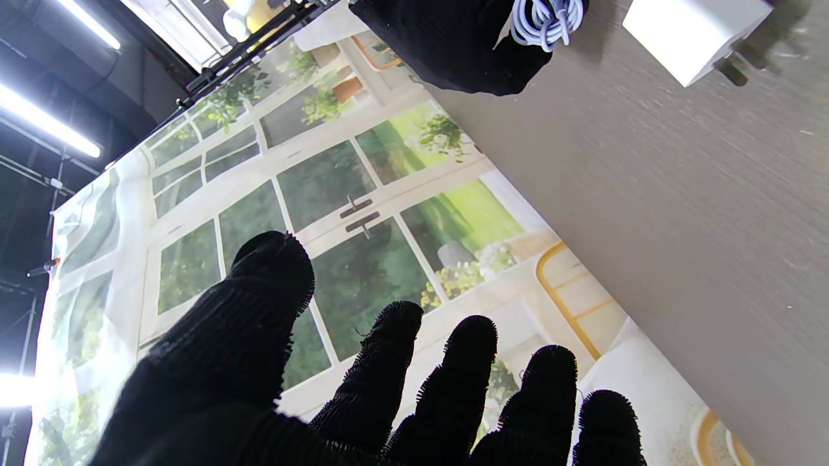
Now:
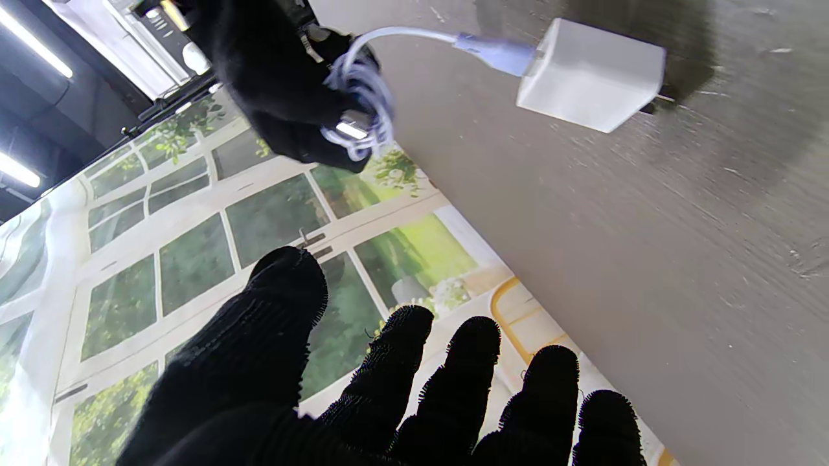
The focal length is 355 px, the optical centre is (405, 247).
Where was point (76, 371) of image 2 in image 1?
[155, 323]
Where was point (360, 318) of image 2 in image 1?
[408, 280]
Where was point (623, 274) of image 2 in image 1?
[680, 238]
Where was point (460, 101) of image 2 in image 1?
hidden
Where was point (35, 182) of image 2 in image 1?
[95, 153]
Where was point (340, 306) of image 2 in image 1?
[388, 268]
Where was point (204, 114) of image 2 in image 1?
[252, 83]
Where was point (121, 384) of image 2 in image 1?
hidden
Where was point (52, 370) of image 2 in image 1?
[134, 321]
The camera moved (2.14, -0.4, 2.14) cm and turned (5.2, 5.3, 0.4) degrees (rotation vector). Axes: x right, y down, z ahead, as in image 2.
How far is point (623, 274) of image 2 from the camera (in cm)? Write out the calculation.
Same point in image 1: (680, 238)
Lens distortion: small
Corrected for the turn = (680, 238) rotated by (-5.2, -5.3, -0.4) degrees = (631, 268)
Parallax in x = 631 - 623 = 8 px, too small to triangulate
Depth by eye: about 27.6 cm
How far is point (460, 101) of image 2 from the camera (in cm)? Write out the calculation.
Same point in image 1: hidden, so can't triangulate
Depth by eye: about 36.6 cm
